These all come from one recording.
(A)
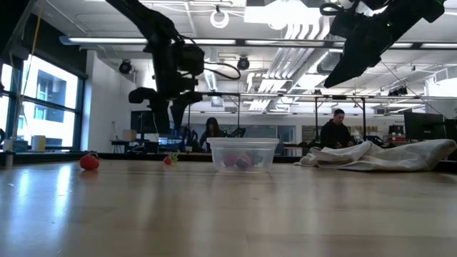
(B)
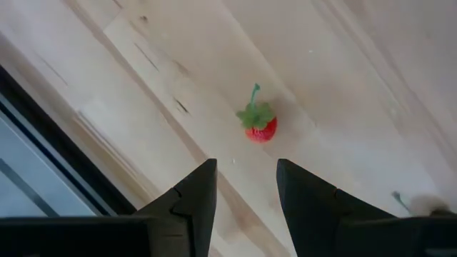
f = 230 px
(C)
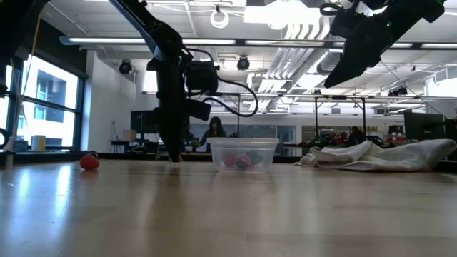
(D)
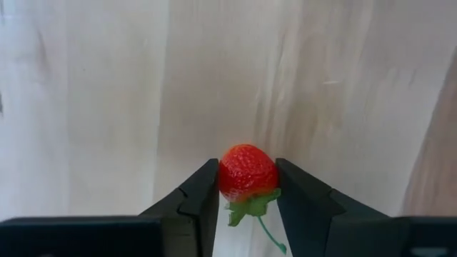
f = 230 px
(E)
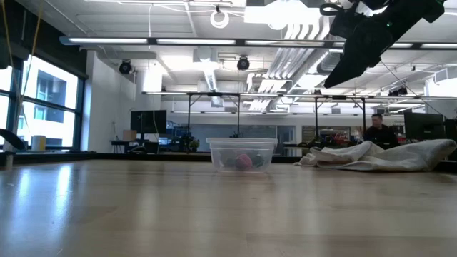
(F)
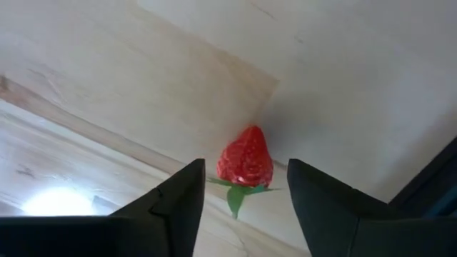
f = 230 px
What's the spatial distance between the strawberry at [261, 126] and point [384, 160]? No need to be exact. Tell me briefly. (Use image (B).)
The strawberry at [261, 126] and point [384, 160] are 104 millimetres apart.
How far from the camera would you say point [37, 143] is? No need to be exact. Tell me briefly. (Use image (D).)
The distance between the lens and point [37, 143] is 111 millimetres.
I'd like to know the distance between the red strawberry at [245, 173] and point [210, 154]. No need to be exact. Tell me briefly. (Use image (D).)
A straight line from the red strawberry at [245, 173] to point [210, 154] would be 26 millimetres long.
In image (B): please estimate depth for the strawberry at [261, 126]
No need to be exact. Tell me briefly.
In camera coordinates, the strawberry at [261, 126] has a depth of 174 millimetres.
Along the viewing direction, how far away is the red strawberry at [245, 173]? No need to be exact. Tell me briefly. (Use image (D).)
Measured from the camera, the red strawberry at [245, 173] is 95 millimetres away.
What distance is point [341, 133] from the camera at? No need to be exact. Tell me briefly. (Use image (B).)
The camera is separated from point [341, 133] by 181 millimetres.
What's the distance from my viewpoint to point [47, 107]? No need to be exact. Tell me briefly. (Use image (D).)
Looking through the camera, point [47, 107] is about 107 millimetres away.
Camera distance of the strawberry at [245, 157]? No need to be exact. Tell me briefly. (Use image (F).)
The range from the camera to the strawberry at [245, 157] is 121 millimetres.
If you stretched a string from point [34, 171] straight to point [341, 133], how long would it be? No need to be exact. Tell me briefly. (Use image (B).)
From point [34, 171] to point [341, 133] it is 280 millimetres.
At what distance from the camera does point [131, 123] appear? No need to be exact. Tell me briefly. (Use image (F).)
The range from the camera to point [131, 123] is 143 millimetres.
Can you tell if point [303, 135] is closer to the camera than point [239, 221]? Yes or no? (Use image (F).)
yes
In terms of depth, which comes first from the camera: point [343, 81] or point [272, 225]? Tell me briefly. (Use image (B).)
The nearer to the camera, of point [343, 81] and point [272, 225], is point [343, 81].
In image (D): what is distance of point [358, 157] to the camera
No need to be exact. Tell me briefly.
In camera coordinates, point [358, 157] has a depth of 117 millimetres.
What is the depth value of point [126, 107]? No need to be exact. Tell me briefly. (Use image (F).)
The camera sees point [126, 107] at a depth of 139 millimetres.
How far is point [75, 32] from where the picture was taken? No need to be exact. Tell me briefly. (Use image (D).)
The camera sees point [75, 32] at a depth of 100 millimetres.
